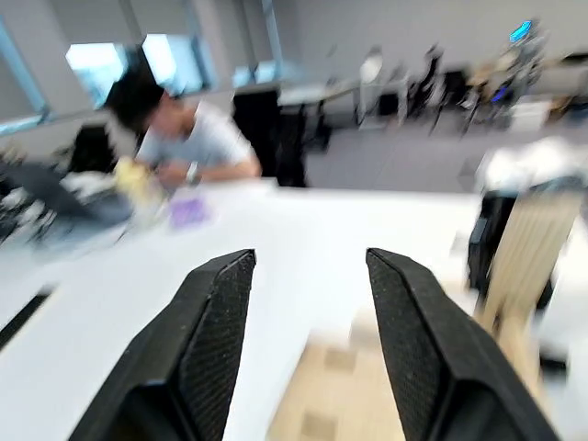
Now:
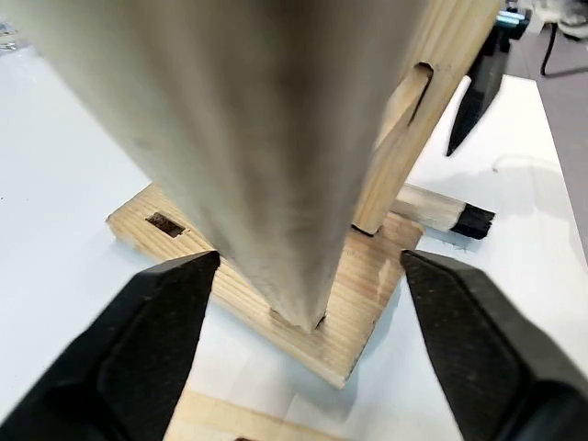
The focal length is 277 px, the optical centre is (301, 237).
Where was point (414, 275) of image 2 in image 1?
on the gripper
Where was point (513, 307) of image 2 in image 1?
on the gripper
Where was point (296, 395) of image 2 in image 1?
out of view
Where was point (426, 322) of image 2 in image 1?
on the gripper
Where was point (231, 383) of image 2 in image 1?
out of view
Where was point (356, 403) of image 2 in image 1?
out of view
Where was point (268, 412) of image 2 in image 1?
out of view
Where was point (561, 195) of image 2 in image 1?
out of view
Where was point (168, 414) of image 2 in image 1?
on the gripper
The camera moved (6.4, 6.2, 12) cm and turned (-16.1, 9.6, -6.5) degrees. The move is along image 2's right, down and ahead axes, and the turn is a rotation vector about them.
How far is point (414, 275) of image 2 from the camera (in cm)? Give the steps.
In image 1: it moves with the camera, so can't triangulate
Estimated depth: about 8.9 cm
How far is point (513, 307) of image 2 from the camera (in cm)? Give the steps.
In image 1: it moves with the camera, so can't triangulate
Estimated depth: about 6.0 cm
